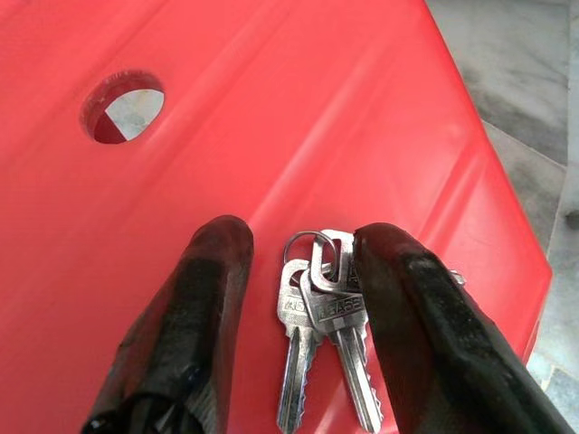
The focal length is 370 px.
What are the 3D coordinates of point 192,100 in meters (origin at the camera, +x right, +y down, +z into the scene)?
(-0.035, -0.040, 0.135)

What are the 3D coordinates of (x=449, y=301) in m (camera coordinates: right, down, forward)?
(0.028, 0.016, 0.061)

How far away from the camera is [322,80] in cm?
13.7

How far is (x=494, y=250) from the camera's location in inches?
4.53

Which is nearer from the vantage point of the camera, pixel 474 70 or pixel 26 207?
pixel 26 207

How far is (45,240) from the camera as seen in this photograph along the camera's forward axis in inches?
4.57

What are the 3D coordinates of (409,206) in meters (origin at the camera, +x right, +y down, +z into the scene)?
(0.040, -0.001, 0.120)

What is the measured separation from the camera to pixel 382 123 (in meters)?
0.131

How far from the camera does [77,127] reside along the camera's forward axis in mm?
134

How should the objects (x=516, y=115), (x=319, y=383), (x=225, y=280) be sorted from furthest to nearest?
(x=516, y=115) → (x=319, y=383) → (x=225, y=280)

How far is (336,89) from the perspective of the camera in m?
0.136

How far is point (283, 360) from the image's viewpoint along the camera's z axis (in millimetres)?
102

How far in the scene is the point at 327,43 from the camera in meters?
0.143

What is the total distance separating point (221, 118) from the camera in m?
0.131

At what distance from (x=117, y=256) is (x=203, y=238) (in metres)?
0.043

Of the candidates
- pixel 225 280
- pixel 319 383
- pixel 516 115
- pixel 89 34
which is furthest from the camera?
pixel 516 115

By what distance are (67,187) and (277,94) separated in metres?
0.079

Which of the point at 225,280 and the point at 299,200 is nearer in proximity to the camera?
the point at 225,280

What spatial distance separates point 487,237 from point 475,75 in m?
0.725

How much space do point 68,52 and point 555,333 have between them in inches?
26.52

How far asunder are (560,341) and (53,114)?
0.674 meters

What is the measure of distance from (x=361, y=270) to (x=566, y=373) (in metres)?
0.607
